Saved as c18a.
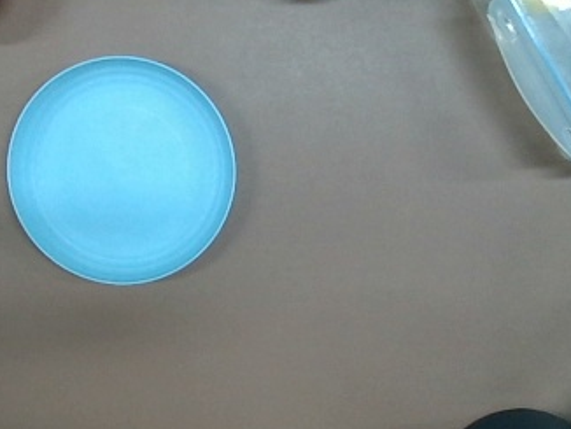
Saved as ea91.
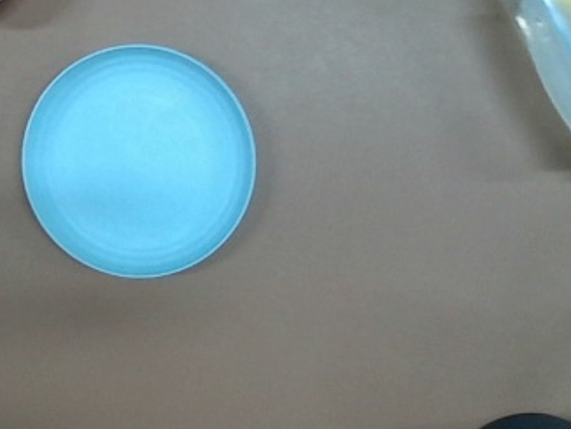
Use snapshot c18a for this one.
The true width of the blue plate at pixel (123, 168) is 20 cm.
